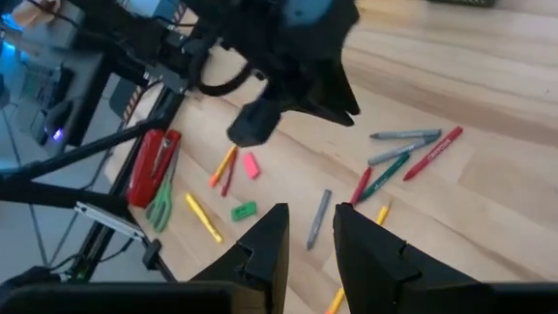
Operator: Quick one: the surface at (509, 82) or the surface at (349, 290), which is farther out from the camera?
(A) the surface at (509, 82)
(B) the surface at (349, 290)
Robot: A
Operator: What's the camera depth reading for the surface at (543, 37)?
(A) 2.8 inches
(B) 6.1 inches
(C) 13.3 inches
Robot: C
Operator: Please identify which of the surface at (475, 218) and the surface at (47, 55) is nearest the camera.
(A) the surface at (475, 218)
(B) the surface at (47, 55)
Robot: A
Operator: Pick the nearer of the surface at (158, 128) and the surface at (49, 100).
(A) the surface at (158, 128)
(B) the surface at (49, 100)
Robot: A
